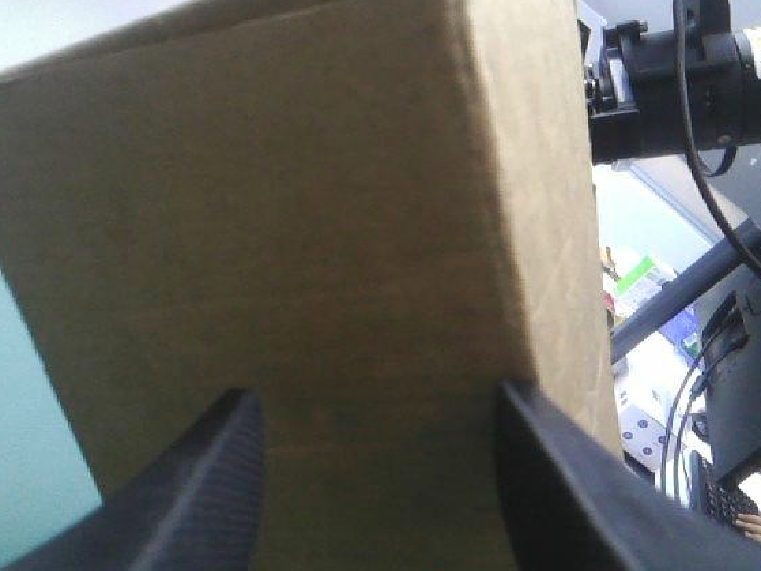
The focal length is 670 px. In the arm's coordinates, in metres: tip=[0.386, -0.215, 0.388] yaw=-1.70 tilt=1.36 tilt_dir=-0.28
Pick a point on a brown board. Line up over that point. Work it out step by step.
Brown board: pixel (285, 207)
Spot straight below the gripper: (381, 432)
Gap right in the picture: about -0.033 m
Gap up in the picture: about 0.017 m
Picture right, in the arm's axes = (cos(yaw), sin(yaw)) = (cos(-1.70), sin(-1.70)) = (-0.129, -0.992)
Picture up, in the arm's axes = (-sin(yaw), cos(yaw)) = (0.992, -0.129)
Move = gap right * picture right + gap up * picture up = -0.033 * (-0.129, -0.992) + 0.017 * (0.992, -0.129) = (0.021, 0.031) m
New position = tip + move = (0.386, -0.215) + (0.021, 0.031) = (0.407, -0.184) m
Length of the move = sqrt(0.021^2 + 0.031^2) = 0.037 m
Lined up to begin with (within 0.02 m)? 0.037 >= 0.02, so no
